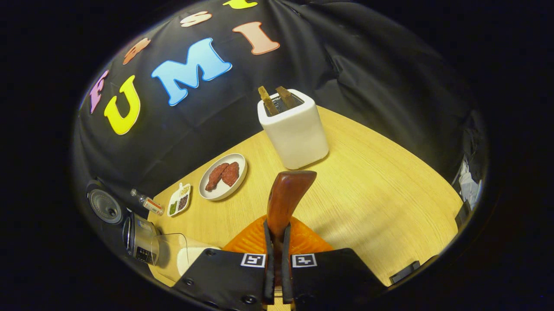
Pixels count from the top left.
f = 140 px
Question: What's the z-distance of the spot at [268, 92] from the camera?
Answer: 23.9 inches

Question: What's the z-distance of the spot at [378, 177] from the camera?
Answer: 8.7 inches

Question: What's the z-distance of the spot at [366, 220] from the camera?
Answer: 7.0 inches

